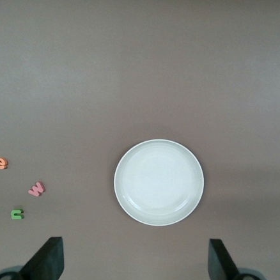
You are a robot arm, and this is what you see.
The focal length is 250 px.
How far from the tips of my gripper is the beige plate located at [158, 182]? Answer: 0.404 meters
